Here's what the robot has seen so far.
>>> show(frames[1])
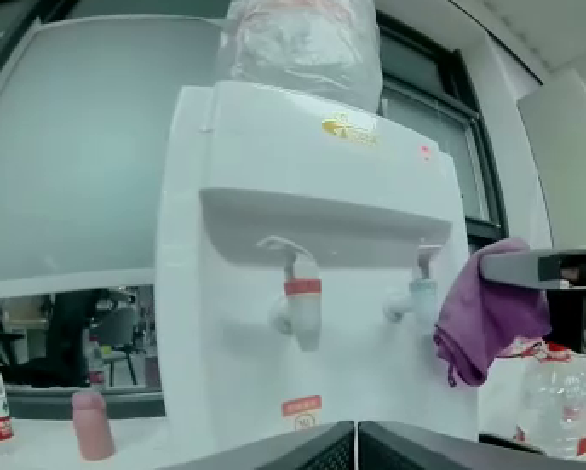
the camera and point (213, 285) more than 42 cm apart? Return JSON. {"answer": false}
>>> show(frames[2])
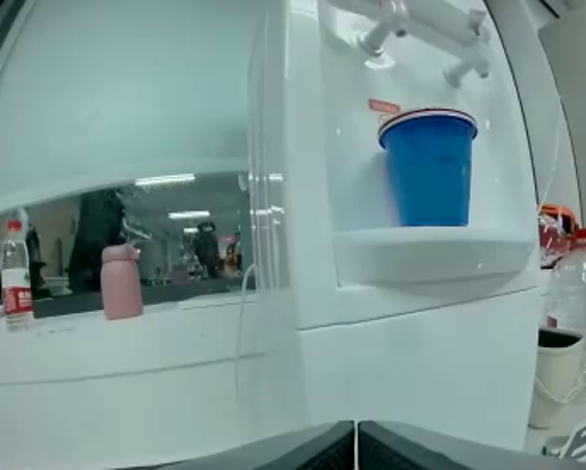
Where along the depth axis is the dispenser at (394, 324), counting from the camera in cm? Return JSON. {"answer_cm": 15.7}
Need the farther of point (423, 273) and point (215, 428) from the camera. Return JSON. {"answer": "point (215, 428)"}
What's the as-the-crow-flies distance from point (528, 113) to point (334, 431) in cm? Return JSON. {"answer_cm": 186.2}
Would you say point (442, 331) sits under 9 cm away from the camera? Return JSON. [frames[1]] {"answer": false}
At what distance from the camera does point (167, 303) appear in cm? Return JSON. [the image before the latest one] {"answer_cm": 15.4}
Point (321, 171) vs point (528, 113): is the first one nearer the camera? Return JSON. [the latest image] {"answer": true}
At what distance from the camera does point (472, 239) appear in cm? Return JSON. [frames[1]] {"answer_cm": 117.2}
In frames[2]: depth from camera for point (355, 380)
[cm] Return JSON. {"answer_cm": 14.6}
